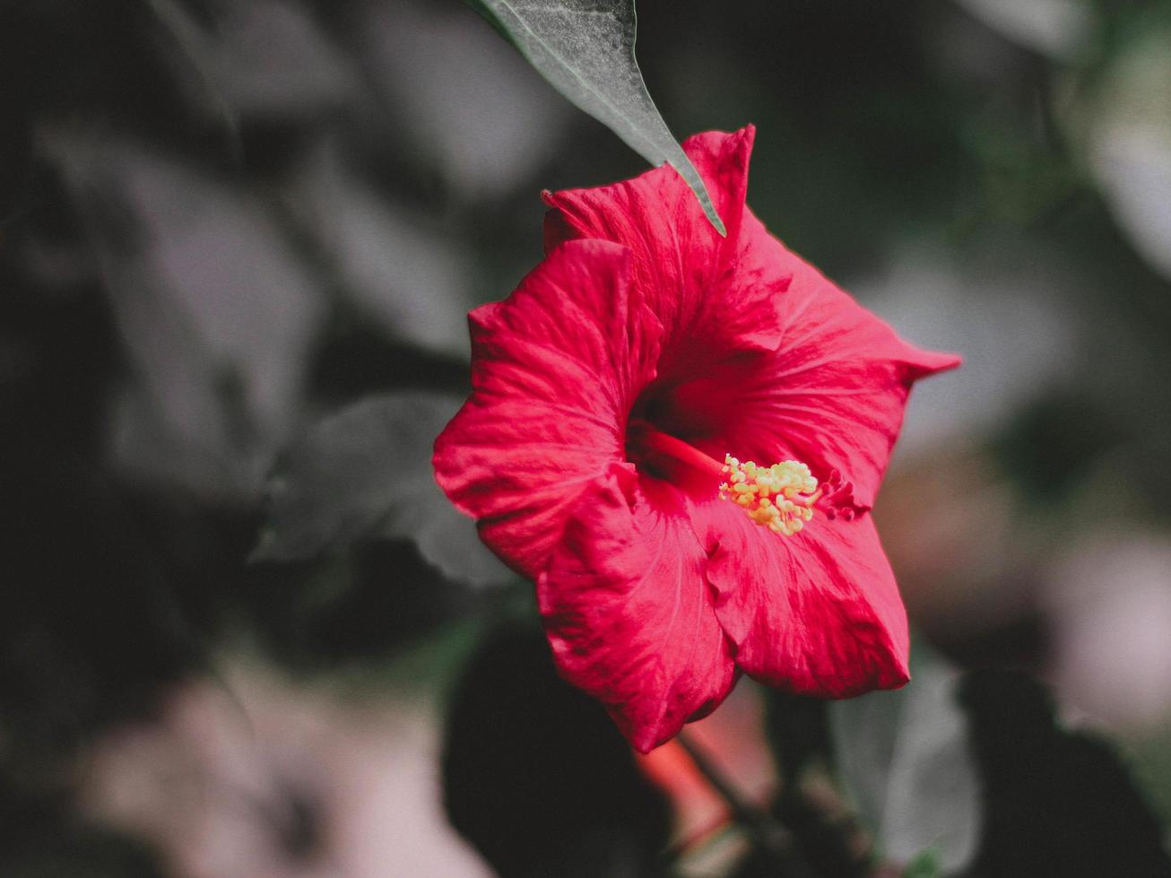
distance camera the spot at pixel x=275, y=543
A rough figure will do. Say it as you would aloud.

two hundred seventy-six millimetres

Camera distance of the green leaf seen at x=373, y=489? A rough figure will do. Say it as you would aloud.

two hundred eighty-nine millimetres

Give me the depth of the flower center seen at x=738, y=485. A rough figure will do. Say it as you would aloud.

two hundred sixty-nine millimetres

